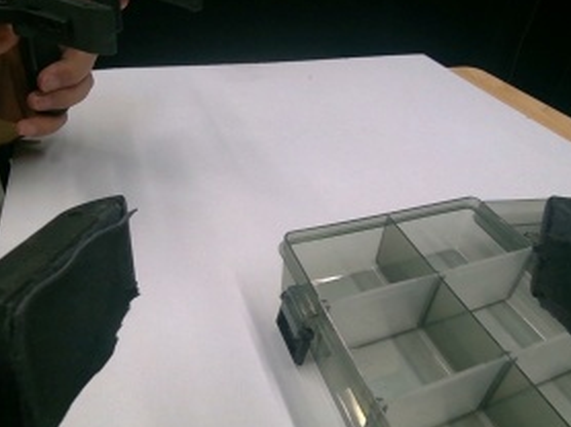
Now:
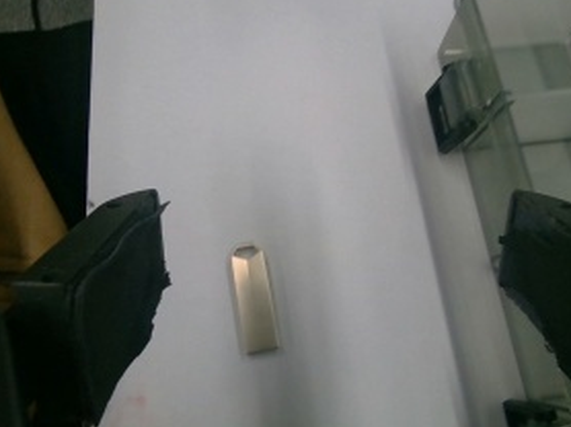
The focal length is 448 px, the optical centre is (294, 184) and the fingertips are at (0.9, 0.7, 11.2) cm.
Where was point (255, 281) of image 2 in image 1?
out of view
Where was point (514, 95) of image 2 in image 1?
[329, 302]
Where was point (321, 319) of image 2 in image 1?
out of view
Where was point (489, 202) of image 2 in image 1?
[343, 396]
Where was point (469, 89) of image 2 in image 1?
[299, 305]
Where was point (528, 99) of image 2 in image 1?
[341, 303]
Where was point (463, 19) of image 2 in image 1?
[287, 262]
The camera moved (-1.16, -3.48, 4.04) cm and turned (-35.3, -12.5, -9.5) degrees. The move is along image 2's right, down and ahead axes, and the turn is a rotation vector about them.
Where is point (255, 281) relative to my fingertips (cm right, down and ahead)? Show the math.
Match in image 1: out of view, so can't triangulate
Depth by eye ≈ 16.3 cm
Right of the camera = (x - centre x) × depth / focal length = (255 - 294) × 16.3 / 448 = -1.4 cm
Down from the camera = (y - centre y) × depth / focal length = (281 - 184) × 16.3 / 448 = 3.5 cm
From the fingertips = (right, down, depth) - fingertips = (-1.4, 3.5, 16.3) - (0.9, 0.7, 11.2) = (-2.3, 2.8, 5.1) cm
Between the fingers? no
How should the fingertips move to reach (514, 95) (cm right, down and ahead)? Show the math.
Match in image 1: (329, 302)
Lens distortion: small
Corrected for the turn = (329, 302) rotated by (35.3, 12.5, 9.5) degrees = (439, 29)
Disparity in x = 439 - 514 = -75 px
Pixels from centre = 439 - 294 = 145 px
Depth = (focal length × move right - pixels from centre × move ahead) / disparity = (448 × (-1.16) - 145 × 4.04) / (-75) = (-519.68 - 585.8) / (-75) = -1105.48 / (-75) = 14.7 cm
Right of the camera = (x - centre x) × depth / focal length = (514 - 294) × 14.7 / 448 = 7.2 cm
Down from the camera = (y - centre y) × depth / focal length = (95 - 184) × 14.7 / 448 = -2.9 cm
From the fingertips = (right, down, depth) - fingertips = (7.2, -2.9, 14.7) - (0.9, 0.7, 11.2) = (6.3, -3.6, 3.5) cm
Between the fingers? no
